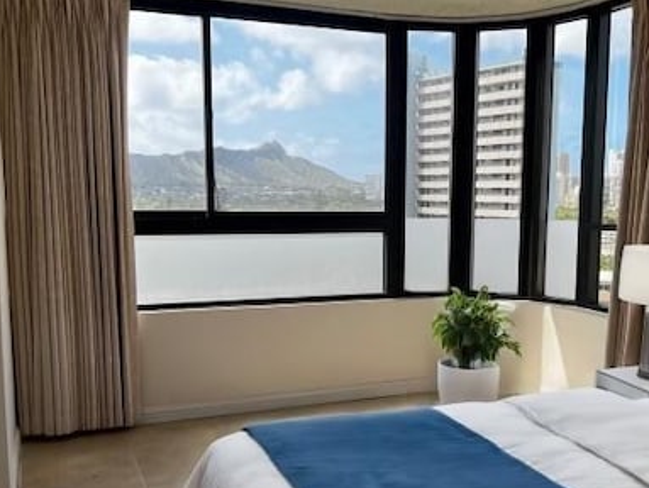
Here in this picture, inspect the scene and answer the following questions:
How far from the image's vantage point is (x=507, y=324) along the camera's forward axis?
18.4 feet

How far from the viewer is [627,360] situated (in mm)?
4408

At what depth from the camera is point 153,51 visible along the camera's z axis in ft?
17.0

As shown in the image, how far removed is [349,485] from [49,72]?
309 centimetres

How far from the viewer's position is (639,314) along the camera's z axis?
4341 millimetres

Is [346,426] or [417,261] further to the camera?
[417,261]

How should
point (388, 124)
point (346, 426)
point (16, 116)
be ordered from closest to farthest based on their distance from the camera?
point (346, 426) → point (16, 116) → point (388, 124)

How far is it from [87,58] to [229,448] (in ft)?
8.54

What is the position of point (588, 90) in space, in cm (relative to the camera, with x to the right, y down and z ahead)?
(161, -93, 510)

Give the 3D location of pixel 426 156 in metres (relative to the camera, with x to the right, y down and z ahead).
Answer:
(0.69, -0.59, 5.76)

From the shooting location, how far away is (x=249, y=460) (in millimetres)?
3060

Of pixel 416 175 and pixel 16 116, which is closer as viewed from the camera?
pixel 16 116

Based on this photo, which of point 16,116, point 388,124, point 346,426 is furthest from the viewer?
point 388,124

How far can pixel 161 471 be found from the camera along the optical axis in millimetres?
4379

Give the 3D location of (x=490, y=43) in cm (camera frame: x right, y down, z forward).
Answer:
(111, -133, 565)

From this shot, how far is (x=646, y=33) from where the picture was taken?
14.5 ft

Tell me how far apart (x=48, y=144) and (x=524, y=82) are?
9.64ft

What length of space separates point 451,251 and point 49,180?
260 cm

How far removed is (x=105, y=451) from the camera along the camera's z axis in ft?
15.4

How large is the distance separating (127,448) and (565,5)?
3652 mm

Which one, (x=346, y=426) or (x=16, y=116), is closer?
(x=346, y=426)

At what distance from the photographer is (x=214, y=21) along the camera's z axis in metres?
5.28

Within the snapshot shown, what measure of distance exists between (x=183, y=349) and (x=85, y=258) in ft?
2.68
